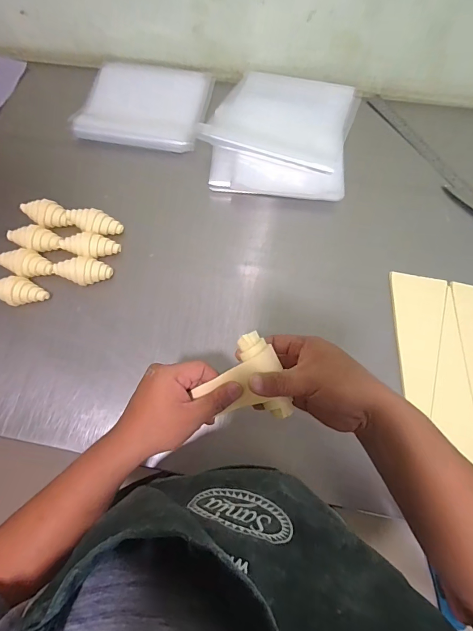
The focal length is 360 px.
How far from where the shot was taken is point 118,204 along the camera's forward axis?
2.177ft

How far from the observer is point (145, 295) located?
617 mm

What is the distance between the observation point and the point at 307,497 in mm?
347

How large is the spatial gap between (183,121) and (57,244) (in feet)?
1.246

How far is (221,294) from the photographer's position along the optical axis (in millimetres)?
620

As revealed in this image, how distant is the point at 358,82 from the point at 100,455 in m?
0.838

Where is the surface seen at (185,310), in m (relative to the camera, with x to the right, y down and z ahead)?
(-0.088, -0.009, 0.611)

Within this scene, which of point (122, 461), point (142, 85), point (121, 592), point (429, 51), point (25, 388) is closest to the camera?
point (121, 592)

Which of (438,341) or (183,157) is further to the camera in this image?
(183,157)

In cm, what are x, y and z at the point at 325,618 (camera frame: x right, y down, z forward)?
(5.5, 19.0, 23.1)

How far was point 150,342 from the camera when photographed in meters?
0.584

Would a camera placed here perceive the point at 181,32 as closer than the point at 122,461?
No

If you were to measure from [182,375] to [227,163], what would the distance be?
45.9 centimetres

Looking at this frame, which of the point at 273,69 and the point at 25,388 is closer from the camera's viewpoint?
the point at 25,388

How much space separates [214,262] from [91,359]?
266mm

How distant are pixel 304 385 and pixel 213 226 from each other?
41.8 cm

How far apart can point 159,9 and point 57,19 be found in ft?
0.835

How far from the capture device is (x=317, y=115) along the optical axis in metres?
0.704

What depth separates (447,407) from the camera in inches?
21.62

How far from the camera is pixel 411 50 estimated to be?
69.5 centimetres

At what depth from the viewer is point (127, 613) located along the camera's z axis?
0.213 meters

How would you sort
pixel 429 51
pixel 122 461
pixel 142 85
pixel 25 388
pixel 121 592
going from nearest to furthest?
pixel 121 592
pixel 122 461
pixel 25 388
pixel 429 51
pixel 142 85

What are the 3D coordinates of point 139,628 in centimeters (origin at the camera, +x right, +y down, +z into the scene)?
(-5.5, 17.8, 20.5)
